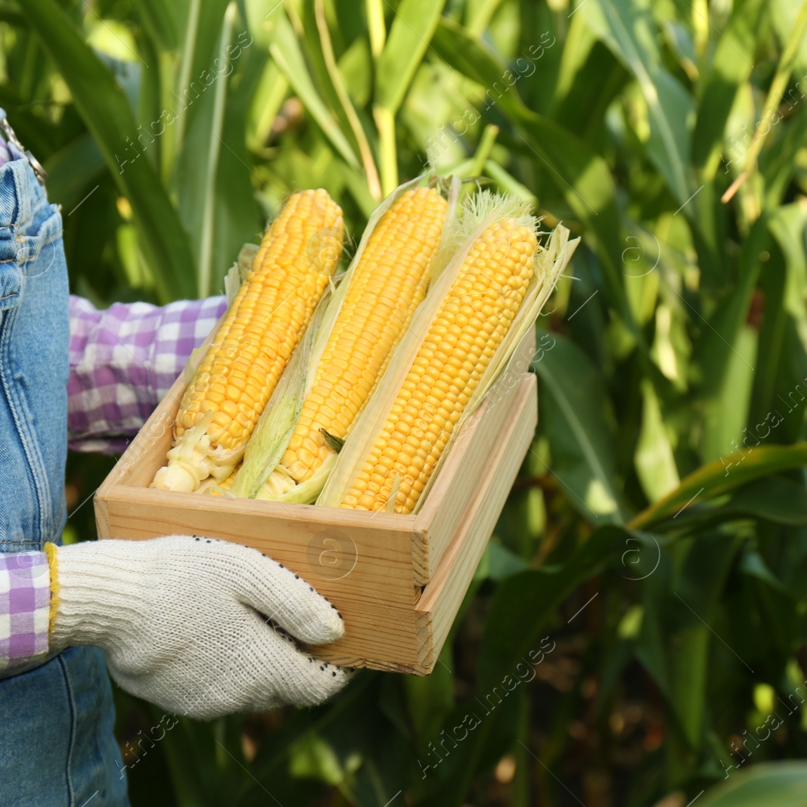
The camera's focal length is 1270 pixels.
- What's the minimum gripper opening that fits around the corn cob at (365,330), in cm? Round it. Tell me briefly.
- About 4 cm, judging by the image.
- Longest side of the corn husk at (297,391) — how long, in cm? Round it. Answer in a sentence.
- It's 22 cm long.
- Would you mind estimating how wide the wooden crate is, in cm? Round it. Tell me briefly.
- Best guess: 21 cm.
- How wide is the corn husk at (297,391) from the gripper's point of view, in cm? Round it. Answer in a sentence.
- I'd estimate 5 cm.
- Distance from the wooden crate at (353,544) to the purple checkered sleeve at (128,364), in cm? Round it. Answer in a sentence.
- That's roughly 26 cm.
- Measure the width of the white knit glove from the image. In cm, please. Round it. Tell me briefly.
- 10 cm
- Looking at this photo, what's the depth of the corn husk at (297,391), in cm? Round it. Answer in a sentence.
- Its depth is about 80 cm.
